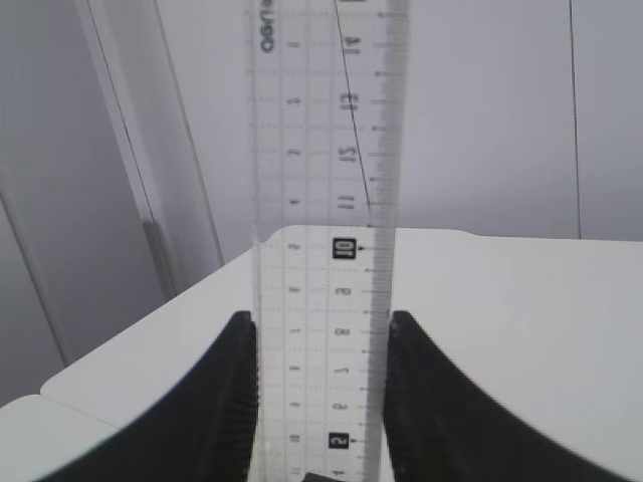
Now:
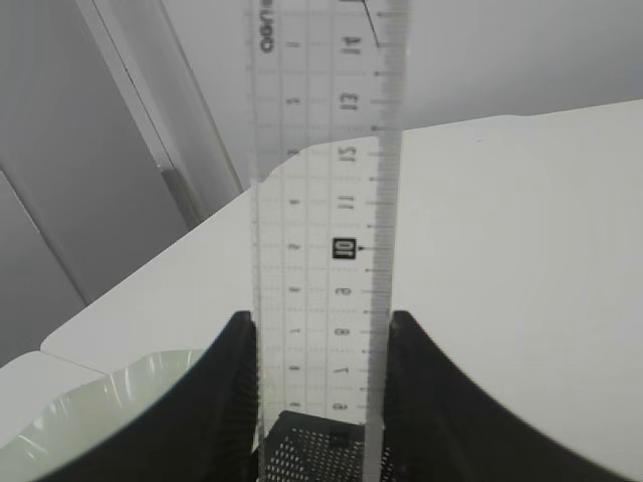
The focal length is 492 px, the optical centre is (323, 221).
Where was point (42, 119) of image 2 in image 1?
[48, 171]
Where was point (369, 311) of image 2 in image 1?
moved
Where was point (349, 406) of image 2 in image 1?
moved
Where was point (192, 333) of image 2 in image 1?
hidden
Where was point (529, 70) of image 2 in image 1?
[483, 198]
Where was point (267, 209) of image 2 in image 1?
moved
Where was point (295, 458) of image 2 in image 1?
out of view
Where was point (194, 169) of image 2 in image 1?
[175, 228]
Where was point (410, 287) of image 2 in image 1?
hidden
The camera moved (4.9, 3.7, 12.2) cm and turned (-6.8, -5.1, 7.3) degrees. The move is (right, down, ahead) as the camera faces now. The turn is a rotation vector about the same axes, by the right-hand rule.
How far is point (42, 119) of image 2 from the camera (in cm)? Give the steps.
Same point in image 1: (48, 171)
Lens distortion: small
Without the rotation = (48, 171) rotated by (6.8, 5.1, -7.3) degrees = (92, 147)
Shift in x = 92 - 42 = 50 px
Pixels from centre = 92 - 323 = -231 px
Depth = (focal length * move right - pixels from centre * move ahead) / shift = (492 * 4.9 - (-231) * 12.2) / 50 = (2410.8 - (-2818.2)) / 50 = 5229 / 50 = 104.6 cm
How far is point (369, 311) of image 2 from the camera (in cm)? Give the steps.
Same point in image 1: it moved, so can't triangulate
Depth ~ 10.5 cm
